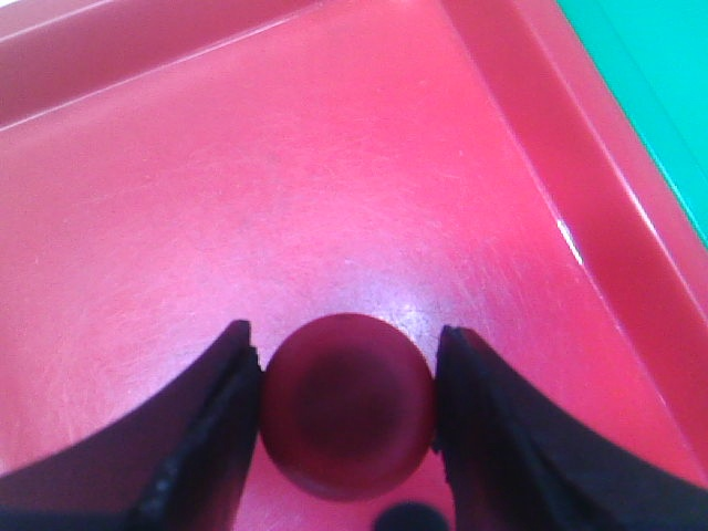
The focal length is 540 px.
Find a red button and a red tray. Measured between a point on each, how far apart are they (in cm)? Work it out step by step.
Red button: pixel (347, 408), depth ~ 11.4 cm
Red tray: pixel (422, 165), depth ~ 21.0 cm
Gap across the image ~ 7.0 cm
Depth gap = 21.0 - 11.4 = 9.6 cm
Distance = sqrt(gap across the image**2 + depth gap**2) = sqrt(7.0**2 + 9.6**2) = 11.9 cm
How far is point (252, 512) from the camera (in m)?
0.178
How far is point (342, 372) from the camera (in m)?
0.117
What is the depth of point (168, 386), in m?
0.090
